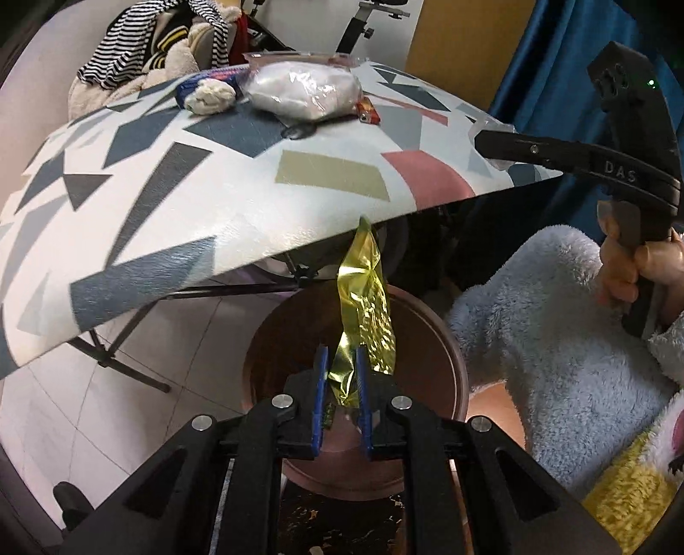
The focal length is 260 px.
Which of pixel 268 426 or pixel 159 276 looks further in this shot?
pixel 159 276

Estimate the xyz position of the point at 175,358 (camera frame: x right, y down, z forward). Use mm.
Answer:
(-410, 189, 546)

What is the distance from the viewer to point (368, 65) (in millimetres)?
499

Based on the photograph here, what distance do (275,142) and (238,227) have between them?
0.109 metres

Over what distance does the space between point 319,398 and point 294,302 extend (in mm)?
223

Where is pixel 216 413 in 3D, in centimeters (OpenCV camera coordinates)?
(-28.3, 29.8, 49.9)

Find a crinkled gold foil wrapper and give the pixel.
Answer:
(368,307)

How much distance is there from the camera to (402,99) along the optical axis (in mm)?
343

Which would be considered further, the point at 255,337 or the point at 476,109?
the point at 476,109

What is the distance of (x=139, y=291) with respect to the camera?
125 millimetres

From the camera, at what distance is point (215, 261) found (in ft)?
0.473

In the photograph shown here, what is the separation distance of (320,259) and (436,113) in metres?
0.317

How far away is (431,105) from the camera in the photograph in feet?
1.161

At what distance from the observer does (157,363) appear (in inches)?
20.74

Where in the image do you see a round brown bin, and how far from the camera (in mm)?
(449, 349), 305 mm

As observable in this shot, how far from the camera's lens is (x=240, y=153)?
0.642 feet

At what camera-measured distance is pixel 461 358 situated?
11.54 inches

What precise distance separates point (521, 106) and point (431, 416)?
2.671 ft

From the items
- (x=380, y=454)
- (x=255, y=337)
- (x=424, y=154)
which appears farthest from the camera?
(x=255, y=337)
